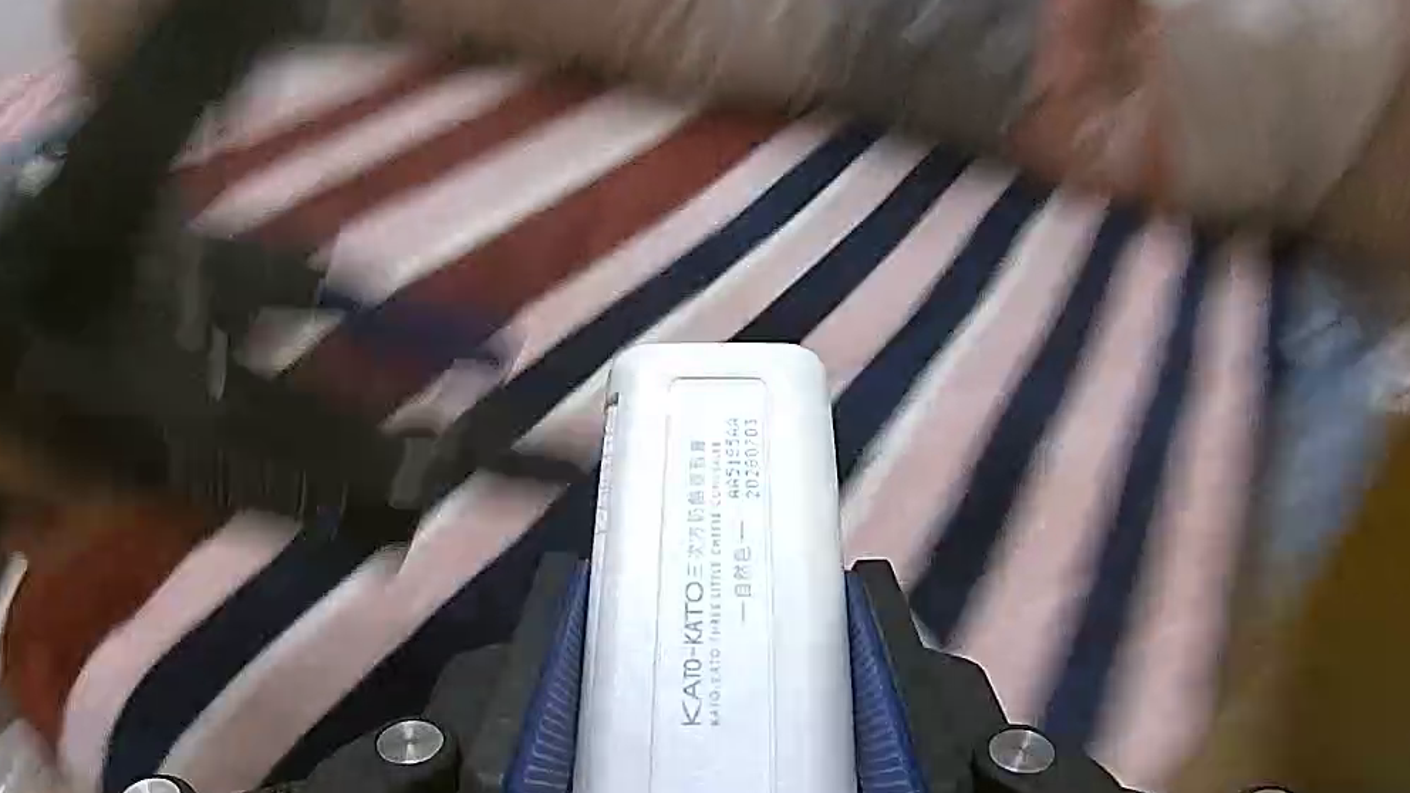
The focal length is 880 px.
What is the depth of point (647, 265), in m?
0.51
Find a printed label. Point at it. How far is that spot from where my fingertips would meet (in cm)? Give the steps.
Where the fingertips would meet: at (709, 603), depth: about 12.9 cm
Printed label: at (718, 601), depth: about 10.8 cm
Forward = object depth - fingertip depth = 10.8 - 12.9 = -2.1 cm
Right of the fingertips: about 0.1 cm
Down from the fingertips: about -0.6 cm
Straight-line distance = sqrt(forward^2 + right^2 + down^2) = sqrt((-2.1)^2 + 0.1^2 + (-0.6)^2) = 2.2 cm
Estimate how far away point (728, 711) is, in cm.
9.8
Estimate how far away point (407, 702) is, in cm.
28.0
